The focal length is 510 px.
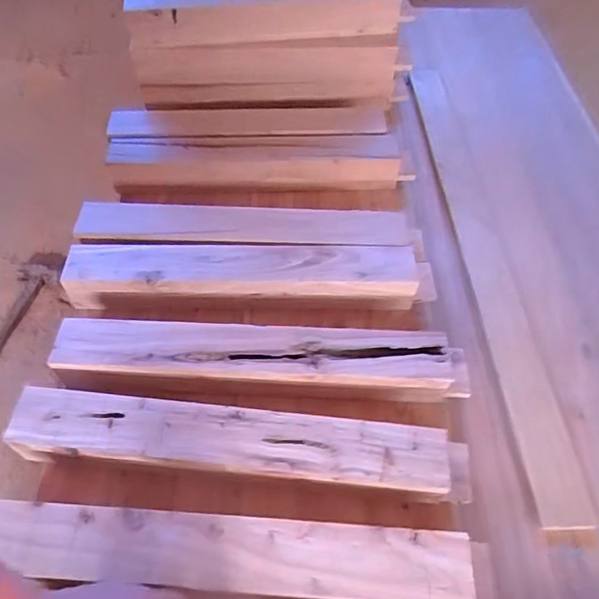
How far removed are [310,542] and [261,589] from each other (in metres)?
0.055

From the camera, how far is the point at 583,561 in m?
0.499

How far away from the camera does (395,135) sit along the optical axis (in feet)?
2.716

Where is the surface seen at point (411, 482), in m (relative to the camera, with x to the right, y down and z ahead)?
(0.106, 0.173, 0.483)

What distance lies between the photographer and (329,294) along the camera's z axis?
0.644m

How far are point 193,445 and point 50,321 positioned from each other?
3.501 ft

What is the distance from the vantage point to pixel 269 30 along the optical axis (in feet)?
2.784

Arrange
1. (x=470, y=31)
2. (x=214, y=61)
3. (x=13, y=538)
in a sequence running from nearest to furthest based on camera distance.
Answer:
(x=13, y=538) → (x=214, y=61) → (x=470, y=31)

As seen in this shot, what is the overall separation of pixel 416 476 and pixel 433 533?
5.1 cm

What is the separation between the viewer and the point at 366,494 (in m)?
0.516

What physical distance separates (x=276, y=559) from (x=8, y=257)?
1403 millimetres

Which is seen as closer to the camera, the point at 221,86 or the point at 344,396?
the point at 344,396

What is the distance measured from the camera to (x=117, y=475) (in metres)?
0.533

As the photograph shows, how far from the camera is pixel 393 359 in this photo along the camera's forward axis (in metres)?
0.562

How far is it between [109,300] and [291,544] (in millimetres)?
375

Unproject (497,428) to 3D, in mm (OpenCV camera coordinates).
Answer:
(221, 144, 571)

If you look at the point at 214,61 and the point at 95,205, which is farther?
the point at 214,61

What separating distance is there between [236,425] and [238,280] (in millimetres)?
192

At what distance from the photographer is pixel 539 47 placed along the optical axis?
3.669ft

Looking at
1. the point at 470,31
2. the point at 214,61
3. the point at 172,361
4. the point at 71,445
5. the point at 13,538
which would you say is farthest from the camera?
the point at 470,31

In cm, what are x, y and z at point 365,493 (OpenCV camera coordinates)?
(6.6, 19.6, 51.6)

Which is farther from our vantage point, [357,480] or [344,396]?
[344,396]

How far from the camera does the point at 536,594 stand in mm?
481
